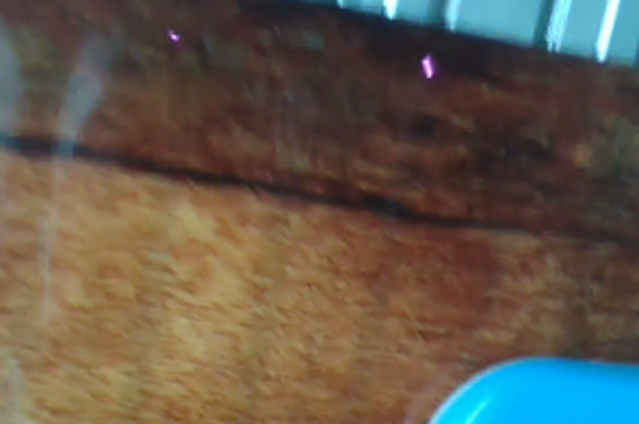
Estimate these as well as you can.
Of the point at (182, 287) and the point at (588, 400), the point at (182, 287) is lower.
